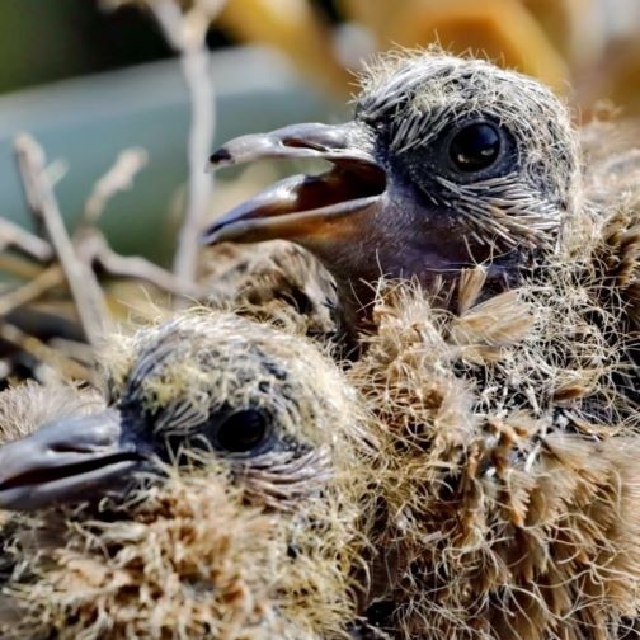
**How far is the baby bird @ (420,180) from me, looking through this camera?
[A] 222.3 cm [B] 21.7 cm [C] 47.2 cm [D] 102.4 cm**
B

